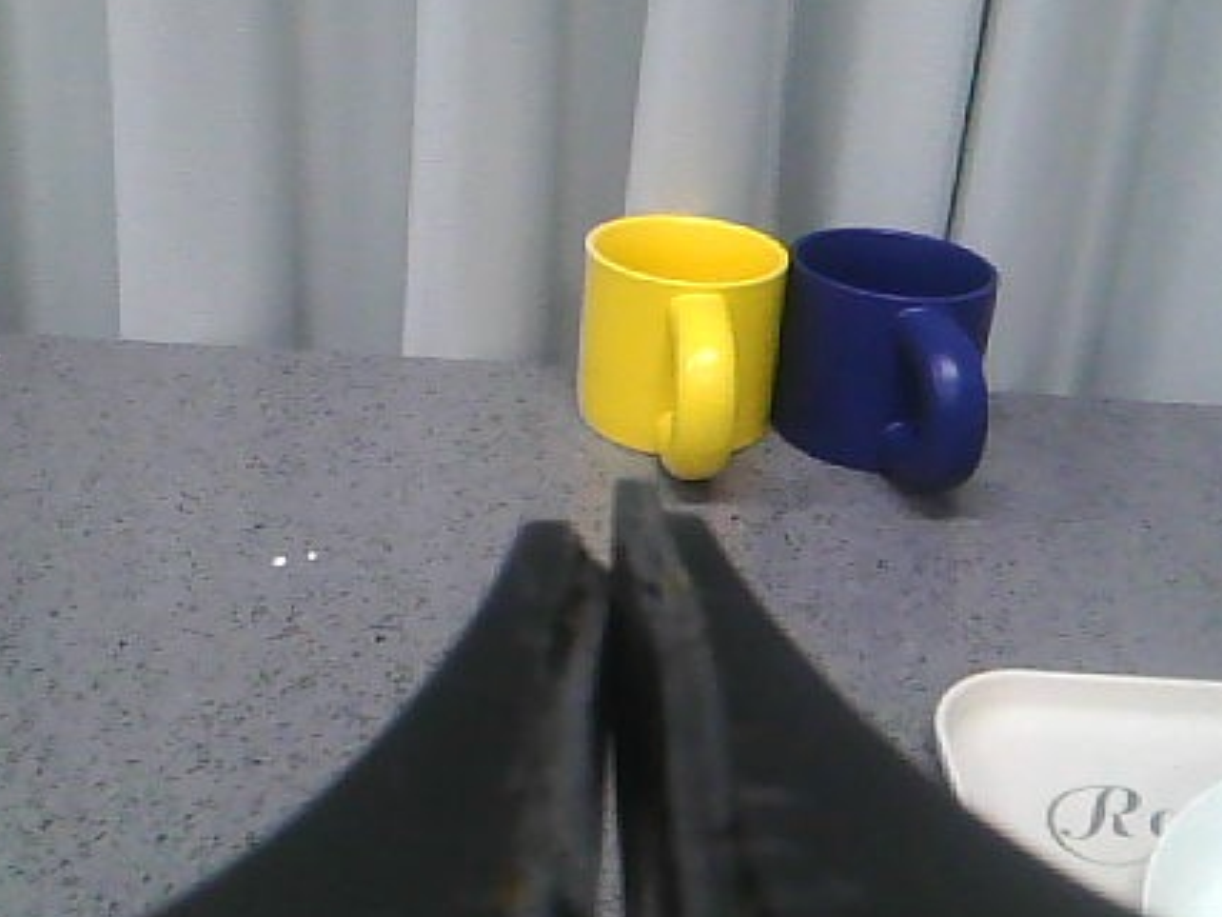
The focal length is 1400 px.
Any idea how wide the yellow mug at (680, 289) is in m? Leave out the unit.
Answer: 0.084
